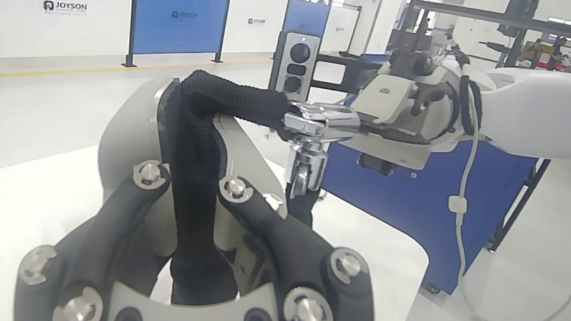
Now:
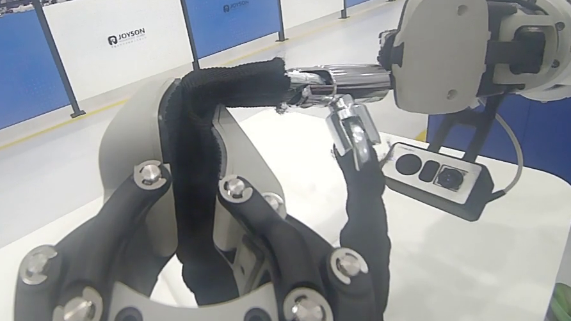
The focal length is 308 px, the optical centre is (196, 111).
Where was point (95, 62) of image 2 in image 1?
[21, 22]
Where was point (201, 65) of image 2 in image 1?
[134, 61]
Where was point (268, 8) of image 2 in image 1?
[213, 28]
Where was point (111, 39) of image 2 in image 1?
[47, 4]
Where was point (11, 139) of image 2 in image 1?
out of view
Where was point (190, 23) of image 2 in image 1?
[135, 17]
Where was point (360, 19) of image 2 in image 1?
hidden
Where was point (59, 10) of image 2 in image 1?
out of view
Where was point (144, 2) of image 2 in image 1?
out of view
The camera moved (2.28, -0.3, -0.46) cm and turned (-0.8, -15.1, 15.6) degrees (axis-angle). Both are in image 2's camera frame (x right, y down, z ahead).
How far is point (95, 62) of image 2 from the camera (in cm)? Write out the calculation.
In image 1: (21, 22)
Lens distortion: small
Without the rotation = (21, 22) rotated by (0.8, 15.1, -15.6) degrees = (100, 62)
Parallax in x = 100 - 95 = 5 px, too small to triangulate
Estimated depth: about 314.3 cm
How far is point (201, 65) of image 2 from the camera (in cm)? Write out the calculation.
In image 1: (134, 61)
Lens distortion: small
Without the rotation = (134, 61) rotated by (0.8, 15.1, -15.6) degrees = (204, 65)
Parallax in x = 204 - 201 = 3 px, too small to triangulate
Estimated depth: about 385.2 cm
